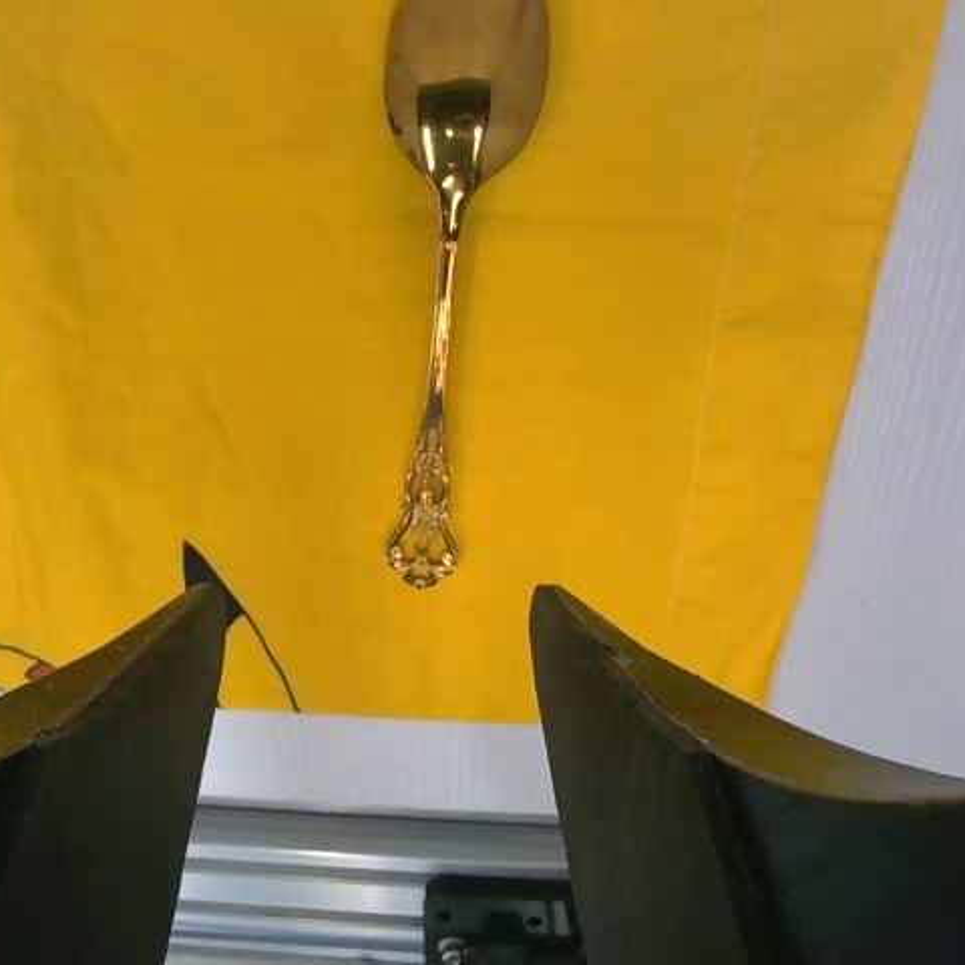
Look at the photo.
Q: If the cloth at pixel <93, 256> slid sideways at a constant speed, which way, left or right, would get it out of the photo later?
a) right
b) left
A: a) right
Q: Is it true that the part of the cloth at pixel <93, 256> is anywhere but the right half of the image?
a) no
b) yes
A: b) yes
